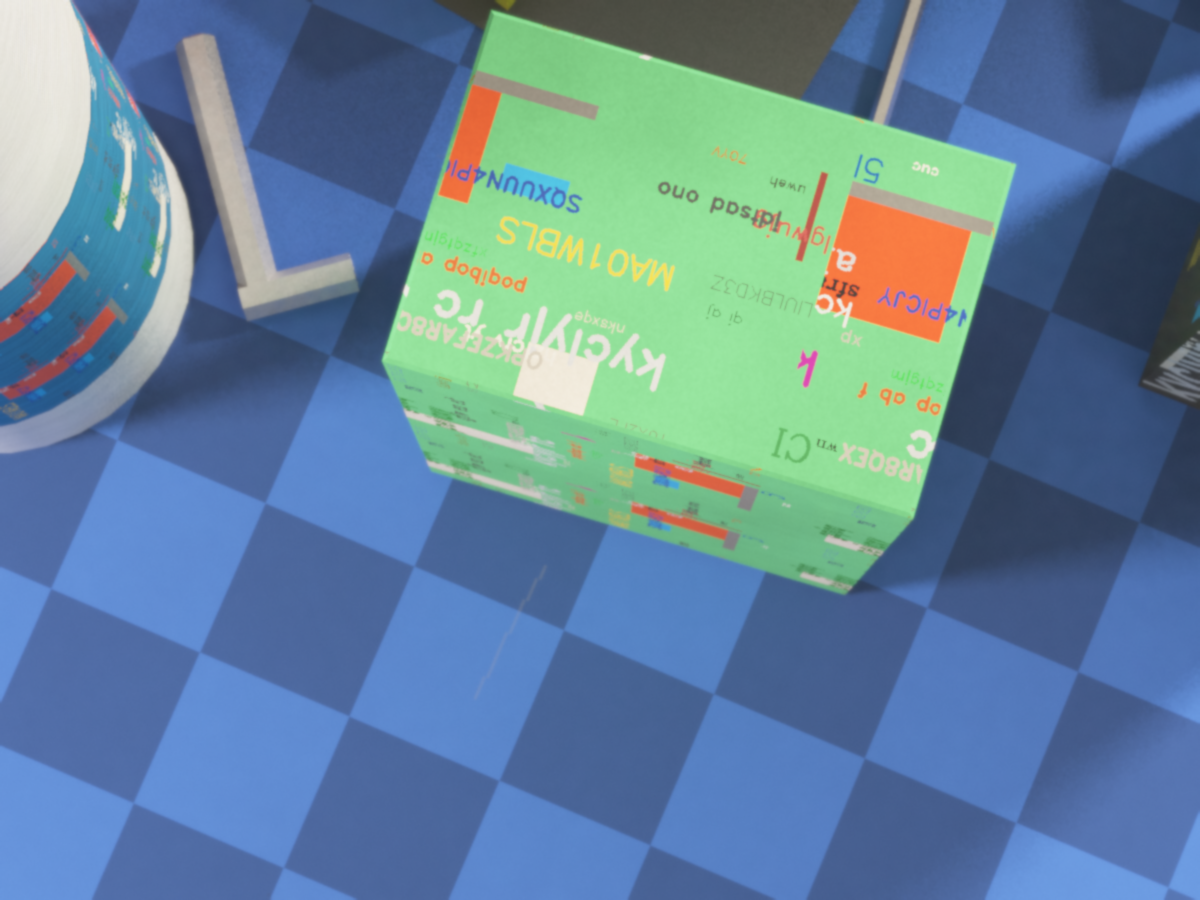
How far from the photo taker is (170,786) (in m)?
0.754

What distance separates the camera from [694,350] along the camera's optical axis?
593mm

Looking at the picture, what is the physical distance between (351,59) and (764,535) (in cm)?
16.0

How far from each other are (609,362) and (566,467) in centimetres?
8.2

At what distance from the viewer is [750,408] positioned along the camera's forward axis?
592mm

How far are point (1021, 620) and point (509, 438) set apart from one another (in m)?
0.157

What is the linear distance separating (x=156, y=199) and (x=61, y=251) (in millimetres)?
80

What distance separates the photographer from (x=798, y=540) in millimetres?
678

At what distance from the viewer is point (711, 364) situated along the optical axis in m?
0.593

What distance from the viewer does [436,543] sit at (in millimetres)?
760

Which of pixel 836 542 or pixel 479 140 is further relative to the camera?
pixel 836 542

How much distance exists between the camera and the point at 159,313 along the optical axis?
737 mm

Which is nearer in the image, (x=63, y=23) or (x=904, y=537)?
(x=63, y=23)

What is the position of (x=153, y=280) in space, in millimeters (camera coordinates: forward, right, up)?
(717, -92, 35)

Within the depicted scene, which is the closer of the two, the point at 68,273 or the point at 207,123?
the point at 68,273

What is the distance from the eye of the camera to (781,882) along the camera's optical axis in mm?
752

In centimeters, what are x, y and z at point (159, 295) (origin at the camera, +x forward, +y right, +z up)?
(73.0, -9.2, 3.2)
